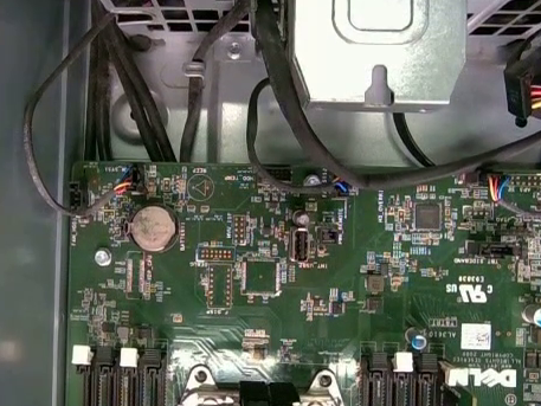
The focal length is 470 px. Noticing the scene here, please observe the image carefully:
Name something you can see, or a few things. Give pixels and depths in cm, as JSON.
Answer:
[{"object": "metal drive cage", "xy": [374, 8], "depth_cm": 13.3}]

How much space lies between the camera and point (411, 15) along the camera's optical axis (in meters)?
0.13

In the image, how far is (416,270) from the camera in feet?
0.71

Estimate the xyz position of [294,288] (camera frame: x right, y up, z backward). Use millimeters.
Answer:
(10, -38, -213)

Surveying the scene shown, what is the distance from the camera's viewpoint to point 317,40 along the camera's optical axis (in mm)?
132

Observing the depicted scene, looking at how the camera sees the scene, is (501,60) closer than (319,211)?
No

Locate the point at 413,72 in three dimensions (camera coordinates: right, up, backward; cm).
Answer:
(4.0, 3.6, -13.3)

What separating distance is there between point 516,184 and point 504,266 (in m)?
0.04

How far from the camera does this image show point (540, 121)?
232 mm

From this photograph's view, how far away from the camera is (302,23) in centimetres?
13.2

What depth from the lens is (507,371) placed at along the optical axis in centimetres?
21.6

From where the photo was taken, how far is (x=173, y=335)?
0.21 m

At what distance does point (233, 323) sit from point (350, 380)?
0.191 feet

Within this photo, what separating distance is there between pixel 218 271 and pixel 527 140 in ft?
0.47

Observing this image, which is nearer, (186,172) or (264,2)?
(264,2)

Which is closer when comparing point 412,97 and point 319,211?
point 412,97

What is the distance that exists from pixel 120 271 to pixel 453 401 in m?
0.15

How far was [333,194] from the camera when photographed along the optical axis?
0.21 metres
